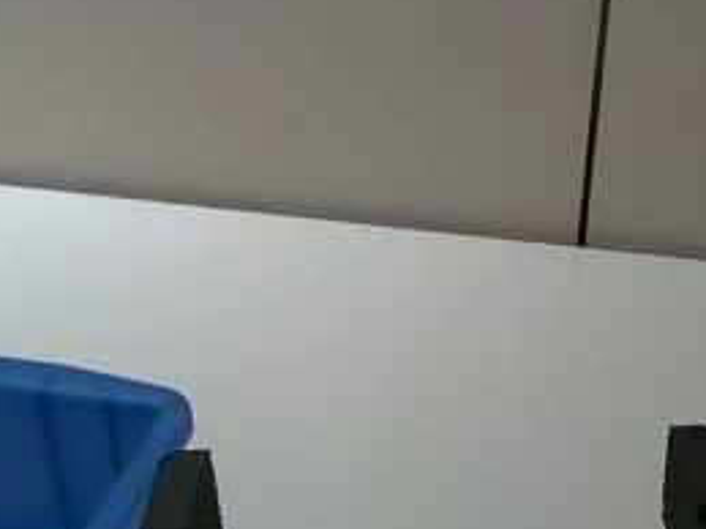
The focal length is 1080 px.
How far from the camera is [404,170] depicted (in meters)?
0.58

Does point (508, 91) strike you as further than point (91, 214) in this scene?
No

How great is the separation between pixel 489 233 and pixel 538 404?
146 mm

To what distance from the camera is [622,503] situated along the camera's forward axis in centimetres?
41.2

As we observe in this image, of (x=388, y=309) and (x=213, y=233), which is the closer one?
(x=388, y=309)

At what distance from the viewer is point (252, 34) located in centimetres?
55.5

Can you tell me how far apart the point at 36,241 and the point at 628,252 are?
314 mm

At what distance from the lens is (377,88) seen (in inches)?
21.85

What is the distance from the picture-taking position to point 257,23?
21.73 inches

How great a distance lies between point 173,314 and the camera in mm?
519

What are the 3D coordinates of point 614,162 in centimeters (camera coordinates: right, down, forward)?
(13.5, -5.3, 54.6)

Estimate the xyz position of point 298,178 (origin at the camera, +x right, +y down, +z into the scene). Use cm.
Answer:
(-2.9, -4.8, 59.4)

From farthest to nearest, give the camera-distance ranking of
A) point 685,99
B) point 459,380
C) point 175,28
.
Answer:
1. point 175,28
2. point 685,99
3. point 459,380

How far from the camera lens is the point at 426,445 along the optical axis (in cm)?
44.1

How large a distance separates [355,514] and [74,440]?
10.8cm

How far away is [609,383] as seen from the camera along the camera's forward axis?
0.47 m

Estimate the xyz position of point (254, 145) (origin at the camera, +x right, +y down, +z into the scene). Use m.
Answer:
(-0.053, -0.065, 0.589)

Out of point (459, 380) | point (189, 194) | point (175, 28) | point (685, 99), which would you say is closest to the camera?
point (459, 380)

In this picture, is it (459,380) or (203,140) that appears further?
(203,140)

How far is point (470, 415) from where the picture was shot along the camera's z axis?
0.46m

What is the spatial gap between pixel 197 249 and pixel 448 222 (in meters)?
0.14

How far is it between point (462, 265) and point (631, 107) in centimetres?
11.7

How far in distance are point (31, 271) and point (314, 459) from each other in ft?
0.66
